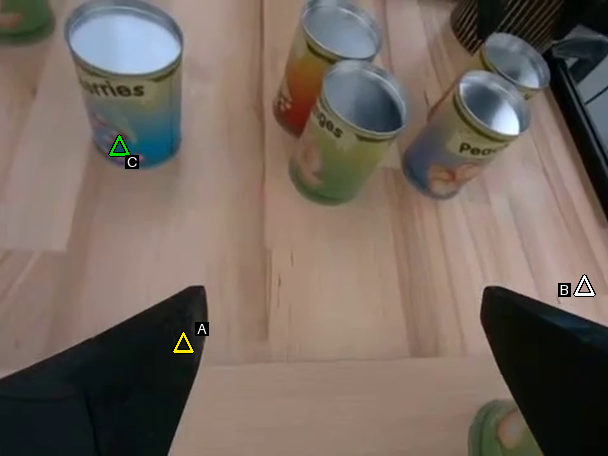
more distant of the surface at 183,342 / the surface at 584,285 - the surface at 584,285
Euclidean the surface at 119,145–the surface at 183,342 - 250mm
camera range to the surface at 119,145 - 299mm
